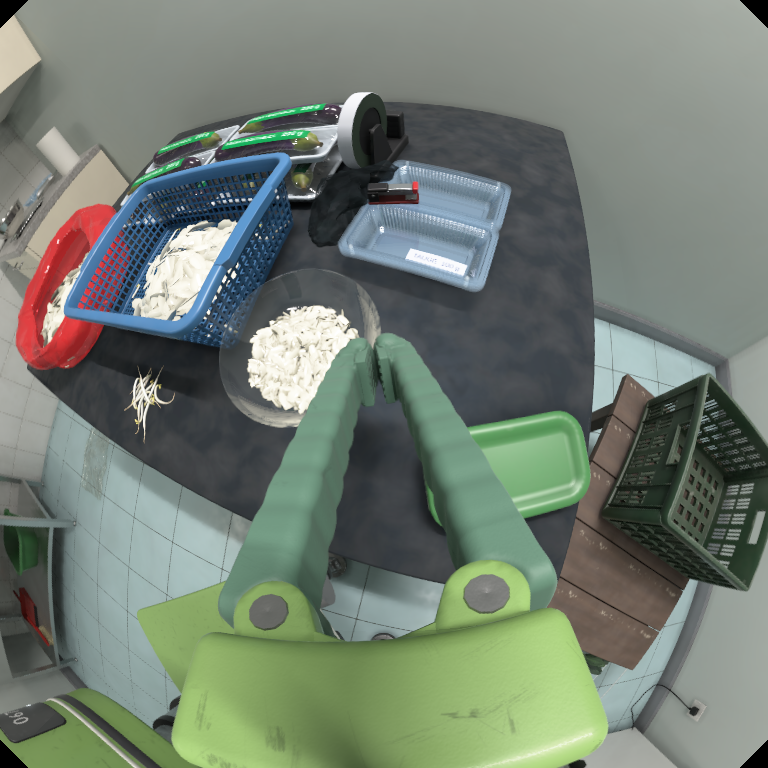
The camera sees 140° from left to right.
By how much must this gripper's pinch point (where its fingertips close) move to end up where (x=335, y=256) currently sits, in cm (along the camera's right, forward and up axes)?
(-5.9, 16.5, 15.7)

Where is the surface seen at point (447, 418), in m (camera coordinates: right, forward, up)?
(0.025, 0.121, -0.013)

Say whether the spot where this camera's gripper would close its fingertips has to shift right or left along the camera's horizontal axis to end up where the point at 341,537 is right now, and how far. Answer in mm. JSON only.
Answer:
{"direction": "left", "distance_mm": 37}

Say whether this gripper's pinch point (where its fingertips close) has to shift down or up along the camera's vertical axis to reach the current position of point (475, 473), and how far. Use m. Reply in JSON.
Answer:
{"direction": "down", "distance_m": 0.042}

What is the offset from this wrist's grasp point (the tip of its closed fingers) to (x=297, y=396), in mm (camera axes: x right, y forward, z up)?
(-86, 93, -28)

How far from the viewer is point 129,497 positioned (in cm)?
107.3

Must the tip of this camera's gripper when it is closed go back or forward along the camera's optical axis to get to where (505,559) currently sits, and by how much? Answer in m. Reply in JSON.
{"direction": "back", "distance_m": 0.173}

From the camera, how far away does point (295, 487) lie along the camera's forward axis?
0.096 metres

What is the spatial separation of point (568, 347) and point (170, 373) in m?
0.521

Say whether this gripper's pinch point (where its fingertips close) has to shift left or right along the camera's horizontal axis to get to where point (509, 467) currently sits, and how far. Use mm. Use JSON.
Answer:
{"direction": "right", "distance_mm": 126}

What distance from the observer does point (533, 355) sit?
332 mm

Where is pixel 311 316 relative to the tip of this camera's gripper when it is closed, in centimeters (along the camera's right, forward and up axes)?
(-7.8, 12.2, 6.4)

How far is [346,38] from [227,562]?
166.2 centimetres

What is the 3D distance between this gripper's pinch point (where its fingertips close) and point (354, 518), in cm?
16.6

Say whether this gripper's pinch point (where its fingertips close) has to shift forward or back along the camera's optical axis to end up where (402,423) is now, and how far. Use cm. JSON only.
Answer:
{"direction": "forward", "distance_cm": 9.0}

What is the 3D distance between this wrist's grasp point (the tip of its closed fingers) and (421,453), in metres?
0.121

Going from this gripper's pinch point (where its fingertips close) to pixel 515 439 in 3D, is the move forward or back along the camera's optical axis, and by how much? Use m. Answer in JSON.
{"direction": "forward", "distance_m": 0.052}

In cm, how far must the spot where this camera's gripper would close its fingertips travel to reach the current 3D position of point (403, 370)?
6.2

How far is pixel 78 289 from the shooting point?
1.048ft

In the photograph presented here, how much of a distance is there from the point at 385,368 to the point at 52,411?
2438 mm
